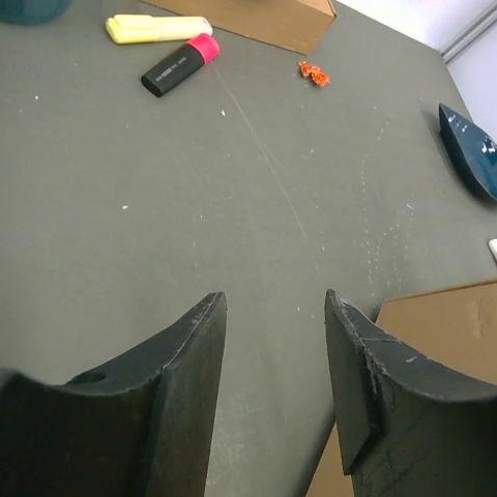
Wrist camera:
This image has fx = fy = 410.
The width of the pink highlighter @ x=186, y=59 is 25 millimeters.
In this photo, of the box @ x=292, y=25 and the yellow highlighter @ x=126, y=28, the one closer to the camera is the yellow highlighter.
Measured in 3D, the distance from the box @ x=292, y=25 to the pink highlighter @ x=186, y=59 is 172 millimeters.
